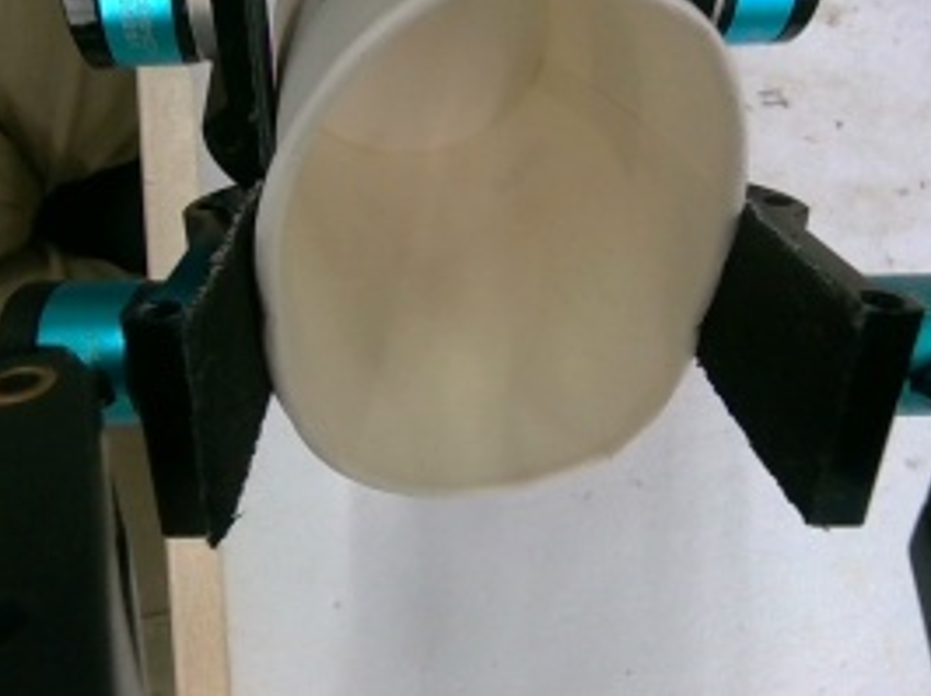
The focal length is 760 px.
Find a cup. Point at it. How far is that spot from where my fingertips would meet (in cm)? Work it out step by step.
Where the fingertips would meet: pixel (486, 319), depth ≈ 11.2 cm
Cup: pixel (505, 180), depth ≈ 13.0 cm
Forward = object depth - fingertip depth = 13.0 - 11.2 = 1.8 cm
Right of the fingertips ≈ 0.5 cm
Down from the fingertips ≈ -2.3 cm
Distance = sqrt(forward^2 + right^2 + down^2) = sqrt(1.8^2 + 0.5^2 + (-2.3)^2) = 3.0 cm
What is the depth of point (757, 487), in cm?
21.0
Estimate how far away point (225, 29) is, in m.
0.094
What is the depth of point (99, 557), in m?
0.050
